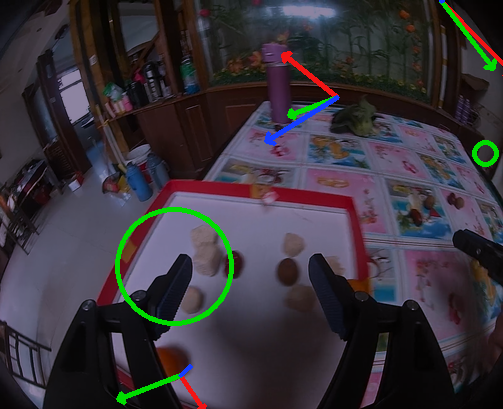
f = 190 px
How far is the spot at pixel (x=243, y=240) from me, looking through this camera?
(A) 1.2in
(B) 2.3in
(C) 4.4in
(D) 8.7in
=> (D) 8.7in
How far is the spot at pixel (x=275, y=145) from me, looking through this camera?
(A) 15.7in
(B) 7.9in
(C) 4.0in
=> (A) 15.7in
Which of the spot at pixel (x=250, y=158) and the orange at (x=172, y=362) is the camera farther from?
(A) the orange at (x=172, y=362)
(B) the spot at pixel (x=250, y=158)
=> (B) the spot at pixel (x=250, y=158)
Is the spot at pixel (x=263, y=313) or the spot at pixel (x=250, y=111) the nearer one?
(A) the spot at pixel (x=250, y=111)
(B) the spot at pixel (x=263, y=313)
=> (B) the spot at pixel (x=263, y=313)
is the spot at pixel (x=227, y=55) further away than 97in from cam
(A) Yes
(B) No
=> (B) No
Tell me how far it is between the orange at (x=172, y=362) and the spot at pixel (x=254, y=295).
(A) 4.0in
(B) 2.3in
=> (A) 4.0in
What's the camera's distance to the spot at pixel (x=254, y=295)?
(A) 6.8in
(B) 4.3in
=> (A) 6.8in
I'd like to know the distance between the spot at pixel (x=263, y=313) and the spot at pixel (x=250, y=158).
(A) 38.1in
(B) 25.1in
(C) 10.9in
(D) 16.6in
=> (C) 10.9in
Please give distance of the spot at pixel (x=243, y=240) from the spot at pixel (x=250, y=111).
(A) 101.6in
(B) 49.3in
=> (B) 49.3in
